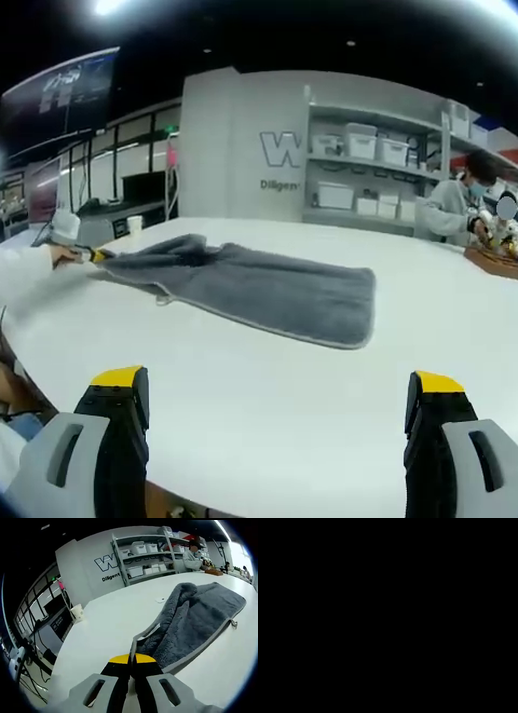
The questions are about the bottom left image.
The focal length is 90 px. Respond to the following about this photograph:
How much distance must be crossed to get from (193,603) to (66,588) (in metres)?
2.652

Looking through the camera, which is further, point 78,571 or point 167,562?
point 167,562

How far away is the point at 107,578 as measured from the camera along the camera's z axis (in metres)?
2.227

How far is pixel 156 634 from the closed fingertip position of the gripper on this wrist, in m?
0.061

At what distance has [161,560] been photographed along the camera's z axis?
7.710 ft

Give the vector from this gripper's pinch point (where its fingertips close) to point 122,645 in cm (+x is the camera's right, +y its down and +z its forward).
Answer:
(-1.7, 2.1, 7.5)

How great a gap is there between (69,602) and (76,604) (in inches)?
8.65

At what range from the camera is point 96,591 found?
2.268 metres

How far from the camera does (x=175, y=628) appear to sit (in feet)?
0.518

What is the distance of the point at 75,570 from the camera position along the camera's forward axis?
1.753 m

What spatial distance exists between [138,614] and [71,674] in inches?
11.40

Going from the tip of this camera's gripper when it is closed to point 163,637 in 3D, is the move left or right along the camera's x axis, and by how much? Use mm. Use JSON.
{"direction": "right", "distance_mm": 63}

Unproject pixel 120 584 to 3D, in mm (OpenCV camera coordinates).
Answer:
(-292, -962, 2396)

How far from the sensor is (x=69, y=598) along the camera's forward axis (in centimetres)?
186.6

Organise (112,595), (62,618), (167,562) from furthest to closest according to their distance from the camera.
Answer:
(167,562), (62,618), (112,595)

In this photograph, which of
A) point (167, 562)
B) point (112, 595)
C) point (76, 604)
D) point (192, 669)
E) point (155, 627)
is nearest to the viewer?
point (192, 669)

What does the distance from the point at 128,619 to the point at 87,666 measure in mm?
197

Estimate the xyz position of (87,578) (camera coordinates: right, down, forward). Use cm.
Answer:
(-119.2, -108.1, 201.1)

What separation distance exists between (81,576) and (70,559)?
68.7 centimetres

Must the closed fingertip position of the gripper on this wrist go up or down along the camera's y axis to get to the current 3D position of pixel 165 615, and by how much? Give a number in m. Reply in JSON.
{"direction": "up", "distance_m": 0.054}

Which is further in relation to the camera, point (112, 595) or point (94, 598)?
point (94, 598)

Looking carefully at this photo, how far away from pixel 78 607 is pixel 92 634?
21.5 centimetres

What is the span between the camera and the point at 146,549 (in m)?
1.622

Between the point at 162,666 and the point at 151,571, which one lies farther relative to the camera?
the point at 151,571

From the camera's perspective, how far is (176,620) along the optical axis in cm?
17.1

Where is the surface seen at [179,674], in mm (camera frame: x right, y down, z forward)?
(82, 96, 99)

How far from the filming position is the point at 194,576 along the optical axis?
63.8 centimetres
